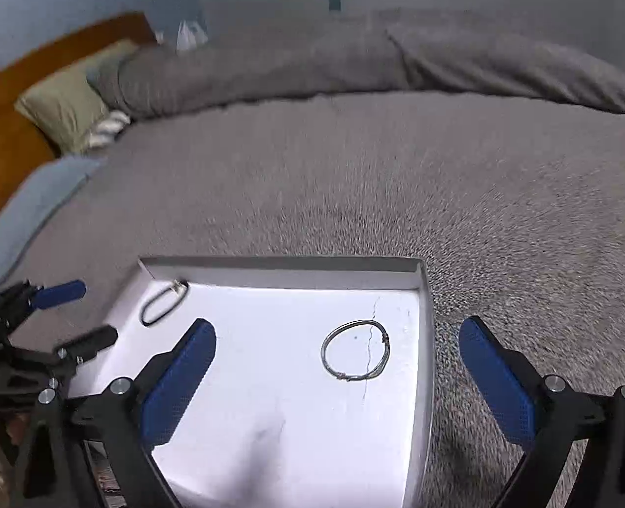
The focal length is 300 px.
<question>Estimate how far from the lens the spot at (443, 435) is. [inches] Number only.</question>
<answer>5.6</answer>
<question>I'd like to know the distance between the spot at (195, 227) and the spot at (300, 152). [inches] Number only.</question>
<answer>7.5</answer>
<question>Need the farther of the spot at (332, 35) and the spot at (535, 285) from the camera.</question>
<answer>spot at (332, 35)</answer>
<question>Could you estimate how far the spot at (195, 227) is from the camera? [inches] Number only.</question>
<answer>14.3</answer>
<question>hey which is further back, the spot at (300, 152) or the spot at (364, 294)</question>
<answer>spot at (300, 152)</answer>
